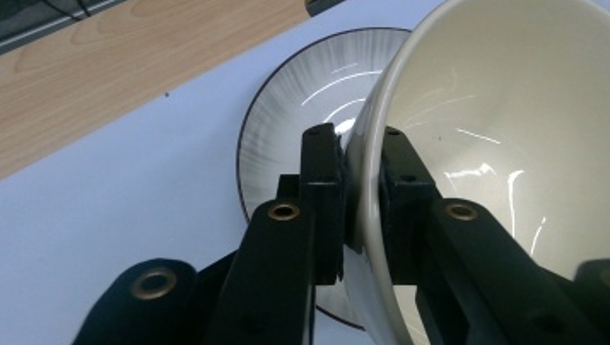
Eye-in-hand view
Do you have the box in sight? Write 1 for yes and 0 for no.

0

Is point (204, 7) less than 100 millimetres away from where the picture was taken? Write 1 for yes and 0 for no.

0

At which pixel can you see a plate, and how far away, in millimetres?

(289, 139), 233 millimetres

From where this photo was taken, how far away is point (35, 134)?

Roughly 257 millimetres.

